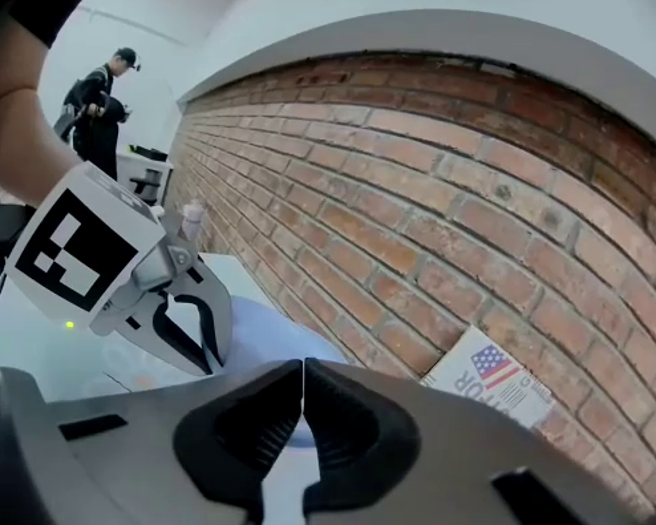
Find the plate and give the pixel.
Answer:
[271,328]

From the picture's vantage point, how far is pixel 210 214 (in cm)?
86.0

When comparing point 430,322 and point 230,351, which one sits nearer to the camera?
point 230,351

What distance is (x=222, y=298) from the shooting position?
0.525 feet

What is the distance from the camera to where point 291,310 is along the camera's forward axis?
50.9cm

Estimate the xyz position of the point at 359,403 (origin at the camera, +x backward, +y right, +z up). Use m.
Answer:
(-0.066, 0.013, -0.051)

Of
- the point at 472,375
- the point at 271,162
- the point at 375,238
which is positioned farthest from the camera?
the point at 271,162

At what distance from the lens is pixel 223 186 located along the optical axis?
0.803 m

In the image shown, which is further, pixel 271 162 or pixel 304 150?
pixel 271 162

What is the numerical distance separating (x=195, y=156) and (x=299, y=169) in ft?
3.875

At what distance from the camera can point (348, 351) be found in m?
0.410

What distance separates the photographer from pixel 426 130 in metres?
0.337

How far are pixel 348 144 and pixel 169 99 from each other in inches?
125.12

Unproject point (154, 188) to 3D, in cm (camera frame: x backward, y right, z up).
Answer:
(-145.0, -166.2, 72.6)

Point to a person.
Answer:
(100,103)

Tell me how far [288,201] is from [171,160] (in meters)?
2.336

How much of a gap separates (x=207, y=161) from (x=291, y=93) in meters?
0.704

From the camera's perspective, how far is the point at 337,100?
0.463m

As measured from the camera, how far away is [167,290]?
126mm
